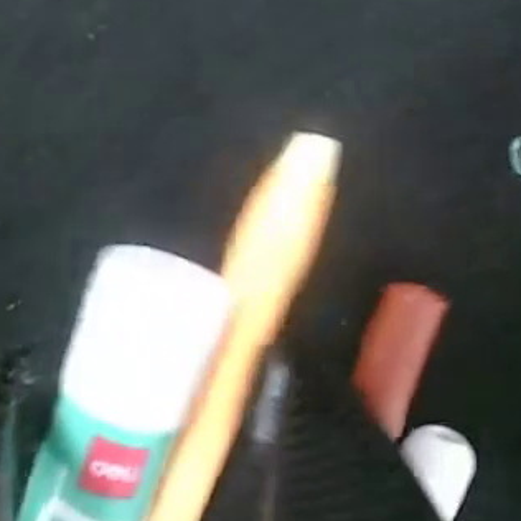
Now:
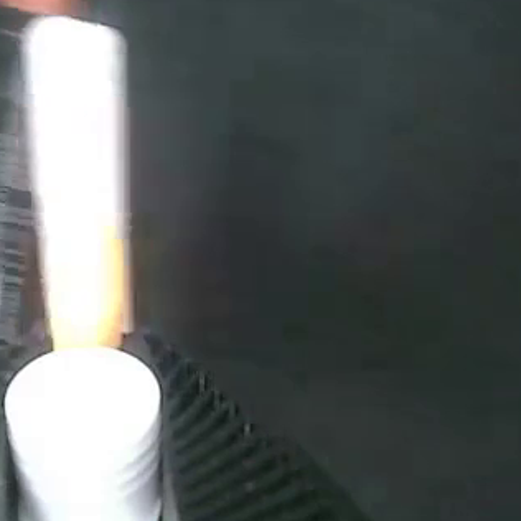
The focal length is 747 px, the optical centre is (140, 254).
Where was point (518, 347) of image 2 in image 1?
out of view
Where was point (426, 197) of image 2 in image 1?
out of view
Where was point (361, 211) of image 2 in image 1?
out of view
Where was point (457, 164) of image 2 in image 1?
out of view
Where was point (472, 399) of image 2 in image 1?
out of view
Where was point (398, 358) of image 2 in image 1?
out of view
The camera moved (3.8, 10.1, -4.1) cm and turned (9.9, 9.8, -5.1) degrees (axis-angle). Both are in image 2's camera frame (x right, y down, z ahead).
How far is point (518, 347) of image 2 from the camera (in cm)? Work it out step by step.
Match in image 1: out of view, so can't triangulate
Depth ~ 17.9 cm
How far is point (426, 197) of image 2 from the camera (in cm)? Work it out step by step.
Match in image 1: out of view, so can't triangulate
Depth ~ 17.2 cm
